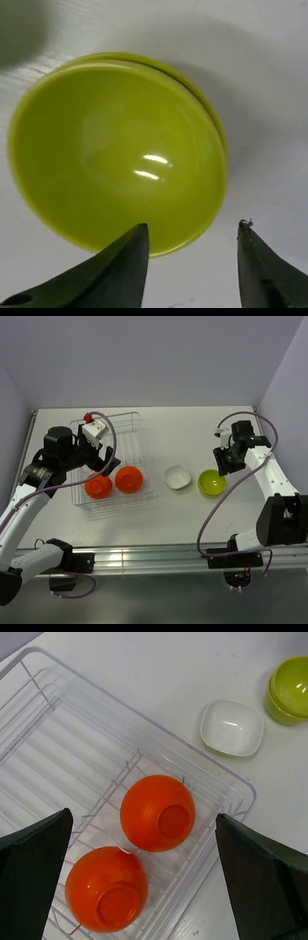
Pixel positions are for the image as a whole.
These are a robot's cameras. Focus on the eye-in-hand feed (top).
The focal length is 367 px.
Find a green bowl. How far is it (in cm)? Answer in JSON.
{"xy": [118, 152], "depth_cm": 22.9}
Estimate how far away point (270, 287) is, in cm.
8.4
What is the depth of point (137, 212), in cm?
22.6
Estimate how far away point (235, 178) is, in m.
0.259
